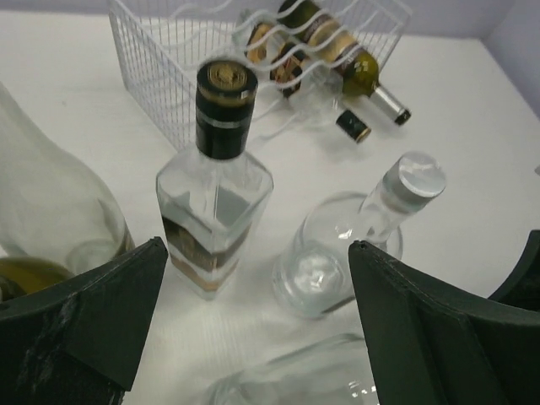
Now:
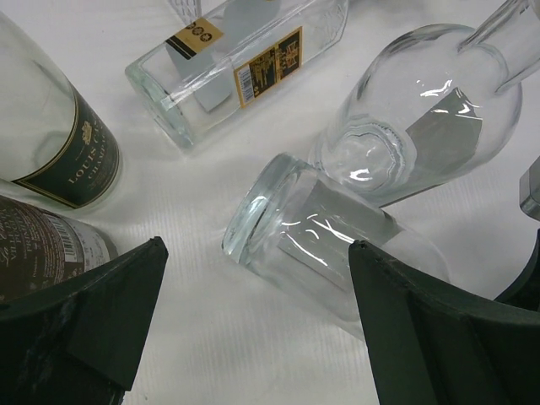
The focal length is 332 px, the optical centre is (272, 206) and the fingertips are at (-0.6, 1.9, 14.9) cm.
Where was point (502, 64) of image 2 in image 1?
[385, 216]
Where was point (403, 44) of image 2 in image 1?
[328, 201]
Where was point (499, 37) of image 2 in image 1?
[379, 202]
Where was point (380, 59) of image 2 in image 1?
[314, 209]
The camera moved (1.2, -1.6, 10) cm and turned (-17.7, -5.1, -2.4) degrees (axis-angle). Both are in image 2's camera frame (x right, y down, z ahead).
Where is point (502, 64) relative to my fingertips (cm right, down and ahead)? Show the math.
Match in image 1: (385, 216)
Lens distortion: small
Corrected for the turn = (385, 216) rotated by (17.7, 5.1, 2.4) degrees = (426, 115)
Shift in x = 426 − 502 = -76 px
Pixels from centre = 426 − 272 = 154 px
Depth = (focal length × move right − pixels from centre × move ahead) / shift = (332 × 1.2 − 154 × 10) / (-76) = (398.4 − 1540) / (-76) = -1141.6 / (-76) = 15.0 cm
Right of the camera ≈ 10.6 cm
Down from the camera ≈ -6.5 cm
Offset = (right, down, depth) − fingertips = (10.6, -6.5, 15.0) − (-0.6, 1.9, 14.9) = (11.2, -8.4, 0.1) cm
Between the fingers? no
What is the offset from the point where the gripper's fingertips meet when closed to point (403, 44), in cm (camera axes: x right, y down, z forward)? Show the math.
Match in image 1: (328, 201)
Lens distortion: too large to triangulate
Estimated depth ≈ 19.3 cm
Right of the camera ≈ 7.8 cm
Down from the camera ≈ -9.6 cm
Offset = (right, down, depth) − fingertips = (7.8, -9.6, 19.3) − (-0.6, 1.9, 14.9) = (8.4, -11.5, 4.4) cm
Between the fingers? no
